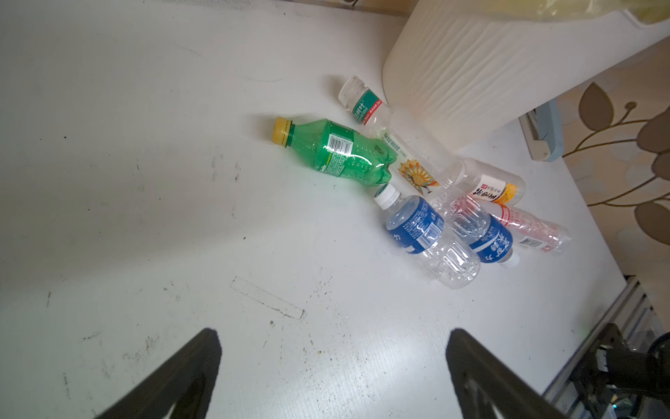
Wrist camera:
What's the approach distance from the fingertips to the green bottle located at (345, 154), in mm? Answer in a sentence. To be level with the green bottle located at (345, 154), the gripper must still advance 218 mm.
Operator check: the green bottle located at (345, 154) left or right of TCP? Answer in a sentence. To grasp the green bottle located at (345, 154), the jaws have to slide right.
